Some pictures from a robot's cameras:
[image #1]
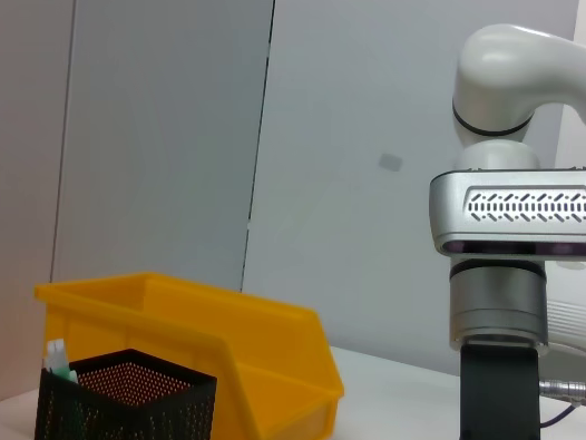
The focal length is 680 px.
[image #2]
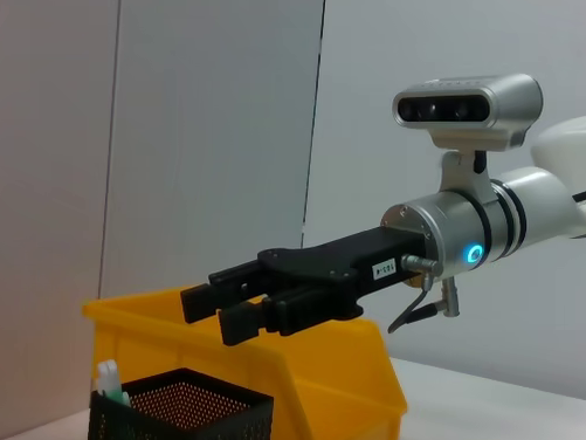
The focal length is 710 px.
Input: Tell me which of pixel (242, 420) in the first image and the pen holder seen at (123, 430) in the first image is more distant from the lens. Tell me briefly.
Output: Pixel (242, 420) in the first image, I'd say.
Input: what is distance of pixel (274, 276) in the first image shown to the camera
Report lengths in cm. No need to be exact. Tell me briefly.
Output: 99 centimeters from the camera.
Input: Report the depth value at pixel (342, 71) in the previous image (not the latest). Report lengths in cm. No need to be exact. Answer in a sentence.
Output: It's about 95 centimeters away.
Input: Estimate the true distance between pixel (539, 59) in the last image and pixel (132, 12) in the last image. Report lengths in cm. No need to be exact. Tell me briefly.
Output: 50 centimeters or so.
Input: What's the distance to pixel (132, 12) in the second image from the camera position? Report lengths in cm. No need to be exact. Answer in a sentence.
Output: The depth is 66 centimeters.
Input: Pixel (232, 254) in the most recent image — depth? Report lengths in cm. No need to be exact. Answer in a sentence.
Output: It's about 85 centimeters away.
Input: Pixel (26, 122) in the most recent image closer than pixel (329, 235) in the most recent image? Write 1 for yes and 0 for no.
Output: 1
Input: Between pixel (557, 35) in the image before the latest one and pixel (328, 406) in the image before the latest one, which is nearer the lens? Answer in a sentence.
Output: I'd say pixel (328, 406) in the image before the latest one.
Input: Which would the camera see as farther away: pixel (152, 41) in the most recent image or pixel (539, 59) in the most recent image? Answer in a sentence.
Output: The more distant is pixel (539, 59) in the most recent image.
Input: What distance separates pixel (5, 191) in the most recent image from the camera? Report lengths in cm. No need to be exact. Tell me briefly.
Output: 55 centimeters from the camera.
